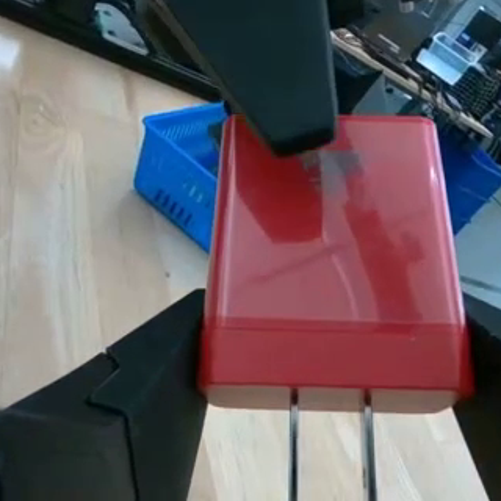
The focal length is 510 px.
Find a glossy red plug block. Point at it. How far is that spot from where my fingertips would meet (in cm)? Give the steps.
Where the fingertips would meet: pixel (322, 307), depth ≈ 10.9 cm
Glossy red plug block: pixel (335, 318), depth ≈ 8.3 cm
Forward = object depth − fingertip depth = 8.3 − 10.9 = -2.6 cm
Right of the fingertips ≈ 0.0 cm
Down from the fingertips ≈ -0.3 cm
Distance = √(forward² + right² + down²) = √((-2.6)² + 0.0² + (-0.3)²) = 2.6 cm
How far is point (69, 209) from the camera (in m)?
0.320
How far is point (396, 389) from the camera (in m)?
0.080
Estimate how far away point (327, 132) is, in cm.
8.7
